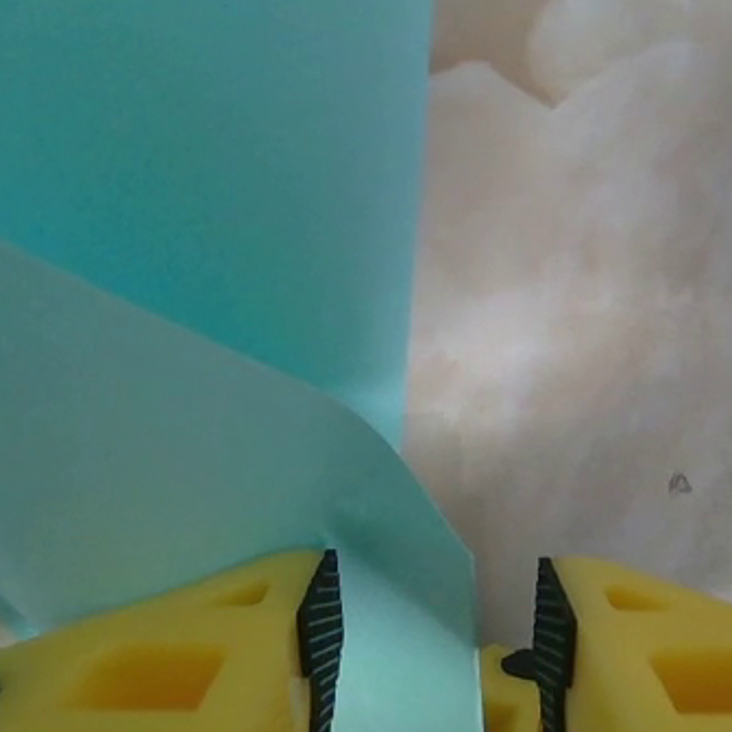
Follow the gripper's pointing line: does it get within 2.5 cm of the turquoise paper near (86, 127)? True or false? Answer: false
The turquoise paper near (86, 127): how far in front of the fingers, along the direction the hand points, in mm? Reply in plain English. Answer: The approach-axis offset between the TCP and the turquoise paper near (86, 127) is 6 mm.
